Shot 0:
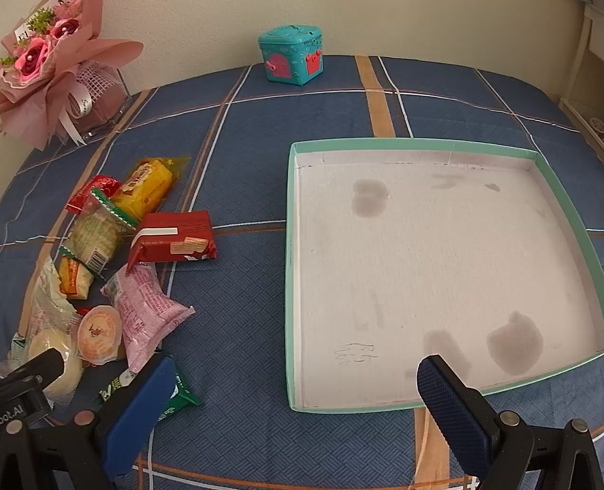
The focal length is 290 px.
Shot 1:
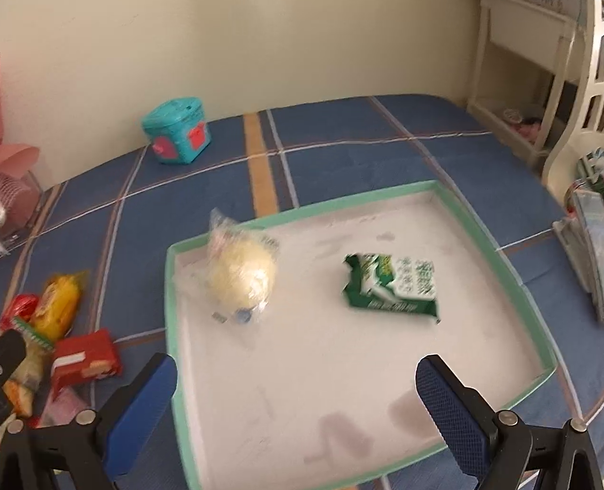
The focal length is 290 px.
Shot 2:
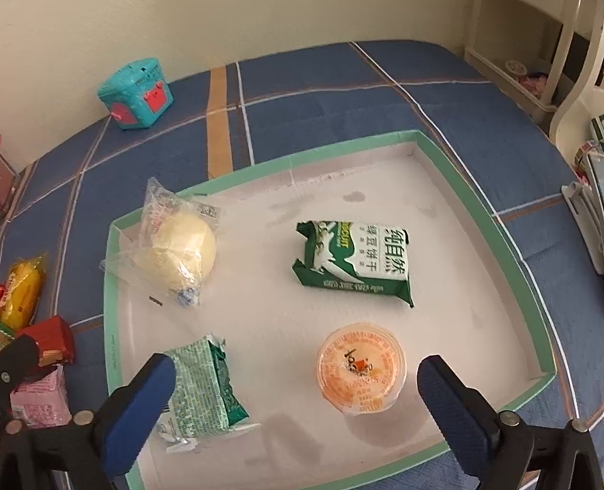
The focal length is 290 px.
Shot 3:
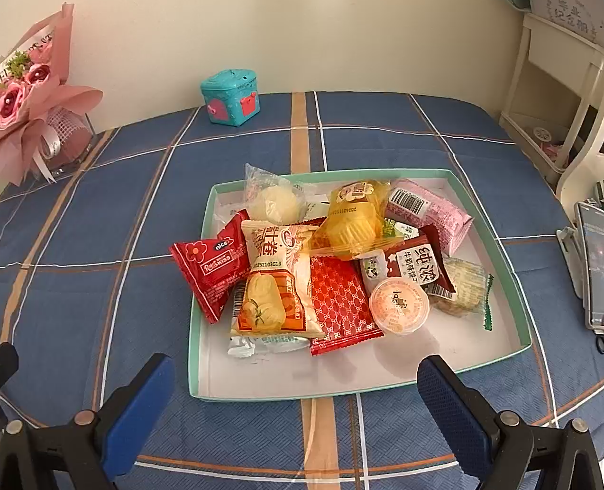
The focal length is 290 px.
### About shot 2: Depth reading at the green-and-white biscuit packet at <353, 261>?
Its depth is about 180 millimetres.

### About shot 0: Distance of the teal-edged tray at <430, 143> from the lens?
Approximately 264 millimetres.

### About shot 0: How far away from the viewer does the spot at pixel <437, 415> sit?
80 millimetres or so.

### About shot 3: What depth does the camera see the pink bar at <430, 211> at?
Roughly 272 millimetres.

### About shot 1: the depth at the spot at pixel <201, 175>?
About 379 millimetres from the camera.

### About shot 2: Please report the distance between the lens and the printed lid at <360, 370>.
Its depth is about 138 millimetres.

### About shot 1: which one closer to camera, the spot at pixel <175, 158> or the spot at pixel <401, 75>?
The spot at pixel <175, 158> is closer.

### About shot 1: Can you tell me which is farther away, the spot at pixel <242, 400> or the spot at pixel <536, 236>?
I think the spot at pixel <536, 236>.

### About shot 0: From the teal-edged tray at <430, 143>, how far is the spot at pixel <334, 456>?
Somewhere around 287 millimetres.

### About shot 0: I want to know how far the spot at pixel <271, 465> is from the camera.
The spot at pixel <271, 465> sits about 149 millimetres away.

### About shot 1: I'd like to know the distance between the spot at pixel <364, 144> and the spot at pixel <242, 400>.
The distance is about 357 millimetres.

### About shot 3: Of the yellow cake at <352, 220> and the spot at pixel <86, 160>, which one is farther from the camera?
The spot at pixel <86, 160> lies farther out.

